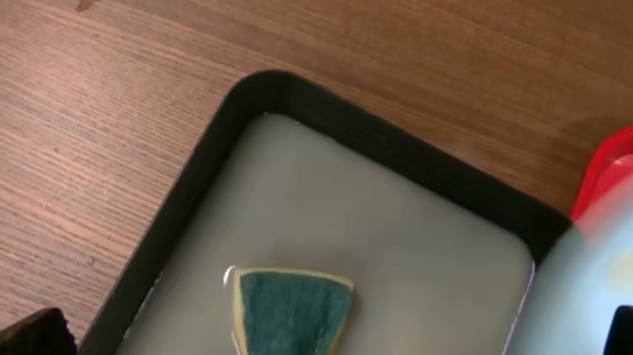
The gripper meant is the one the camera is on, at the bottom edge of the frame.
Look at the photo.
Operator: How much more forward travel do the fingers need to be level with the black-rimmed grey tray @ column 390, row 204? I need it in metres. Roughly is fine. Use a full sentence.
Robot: The approach depth from the fingertips to the black-rimmed grey tray @ column 390, row 204 is about 0.17m.
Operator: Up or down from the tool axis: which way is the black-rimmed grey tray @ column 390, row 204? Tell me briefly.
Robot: Go down.
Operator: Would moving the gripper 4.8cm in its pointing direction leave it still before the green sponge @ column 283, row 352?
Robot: yep
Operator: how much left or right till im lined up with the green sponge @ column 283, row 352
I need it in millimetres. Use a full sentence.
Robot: Compared with the fingertips, the green sponge @ column 283, row 352 sits off to the side by 24mm left.
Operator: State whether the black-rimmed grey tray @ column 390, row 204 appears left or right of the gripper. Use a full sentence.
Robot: With respect to the fingers, the black-rimmed grey tray @ column 390, row 204 is located on the right.
